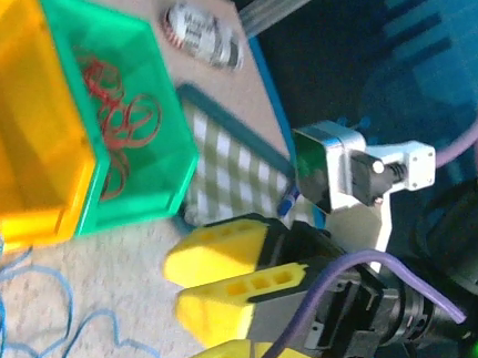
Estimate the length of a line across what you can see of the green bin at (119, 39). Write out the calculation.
Actual size ≈ 18.2 cm
Opposite edges: (107, 8), (141, 221)
Size in the image = √((141 - 107)² + (221 - 8)²) = 216 px
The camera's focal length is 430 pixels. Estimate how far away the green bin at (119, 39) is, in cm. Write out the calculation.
Distance from the camera = focal length × actual size / size in the image = 430 × 18.2 / 216 = 36.2 cm
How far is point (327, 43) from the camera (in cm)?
77.8
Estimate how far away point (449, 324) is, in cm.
26.9
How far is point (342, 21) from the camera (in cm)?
76.0
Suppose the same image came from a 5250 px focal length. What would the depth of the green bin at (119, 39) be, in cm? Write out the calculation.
Distance from the camera = focal length × actual size / size in the image = 5250 × 18.2 / 216 = 442.4 cm
